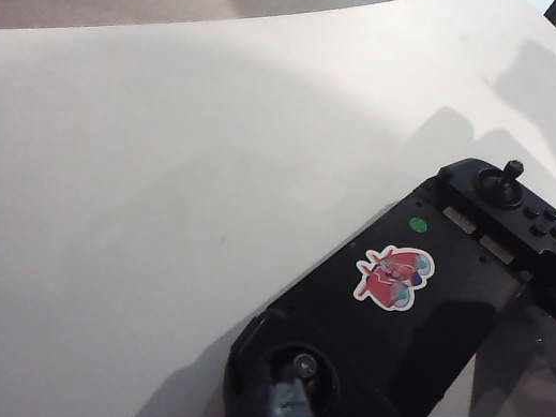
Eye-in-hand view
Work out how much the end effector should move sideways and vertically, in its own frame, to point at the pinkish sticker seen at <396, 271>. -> right 4.6 centimeters, down 7.7 centimeters
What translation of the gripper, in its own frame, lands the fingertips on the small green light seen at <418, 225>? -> right 6.1 centimeters, down 6.9 centimeters, forward 16.3 centimeters
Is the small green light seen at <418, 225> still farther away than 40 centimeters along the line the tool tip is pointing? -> no
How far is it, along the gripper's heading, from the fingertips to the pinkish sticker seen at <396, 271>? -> 13.2 centimeters
